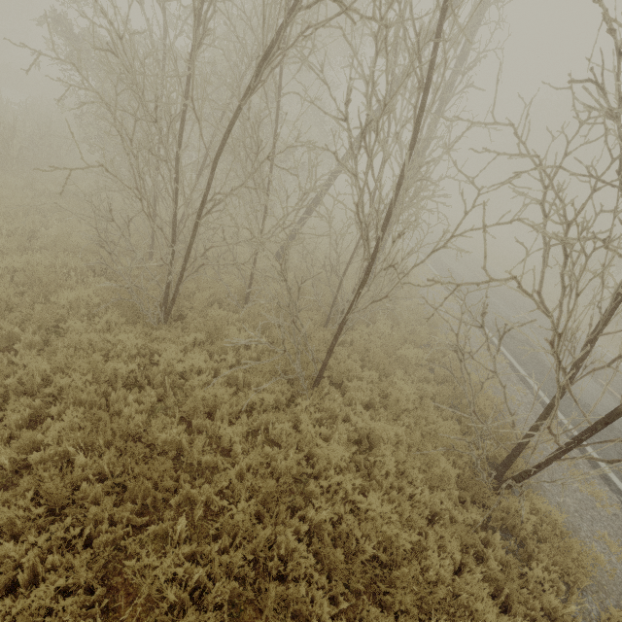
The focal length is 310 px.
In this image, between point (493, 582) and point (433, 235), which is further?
point (433, 235)

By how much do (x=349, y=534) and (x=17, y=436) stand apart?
4.57 meters

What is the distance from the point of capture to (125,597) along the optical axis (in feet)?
10.9

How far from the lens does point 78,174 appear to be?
40.5ft

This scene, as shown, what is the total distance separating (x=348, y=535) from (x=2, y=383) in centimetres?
555

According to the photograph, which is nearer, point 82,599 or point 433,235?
point 82,599

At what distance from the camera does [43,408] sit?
463 centimetres

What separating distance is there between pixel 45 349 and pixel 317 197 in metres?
8.28

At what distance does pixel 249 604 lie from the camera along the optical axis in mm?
3592

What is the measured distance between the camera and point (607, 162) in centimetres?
3419

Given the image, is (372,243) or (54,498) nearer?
(54,498)

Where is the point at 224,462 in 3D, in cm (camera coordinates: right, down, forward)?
(-127, 222, 457)

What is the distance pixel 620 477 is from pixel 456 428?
14.1 ft

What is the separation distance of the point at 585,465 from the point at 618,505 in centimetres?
91

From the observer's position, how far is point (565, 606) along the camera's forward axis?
435 cm

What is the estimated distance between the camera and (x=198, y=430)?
524 cm

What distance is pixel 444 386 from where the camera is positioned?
24.2 ft

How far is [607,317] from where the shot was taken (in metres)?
4.12

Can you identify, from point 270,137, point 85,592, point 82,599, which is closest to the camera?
point 82,599

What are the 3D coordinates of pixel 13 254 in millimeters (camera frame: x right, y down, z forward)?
(-6776, -1293, 7074)

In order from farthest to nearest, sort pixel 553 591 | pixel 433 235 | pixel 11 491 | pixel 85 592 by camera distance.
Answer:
pixel 433 235, pixel 553 591, pixel 11 491, pixel 85 592

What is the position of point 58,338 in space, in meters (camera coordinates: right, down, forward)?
(-4.43, 0.49, 5.47)
